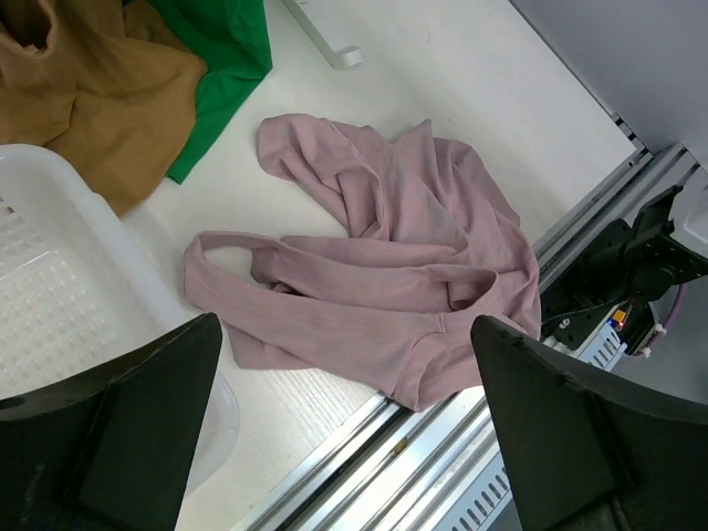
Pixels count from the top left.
Best lateral move for the gripper to clear the pink garment at (374, 306): left.
Moving the white perforated plastic basket at (84, 299) over to the pink garment at (374, 306) requires a horizontal shift in the frame to the right.
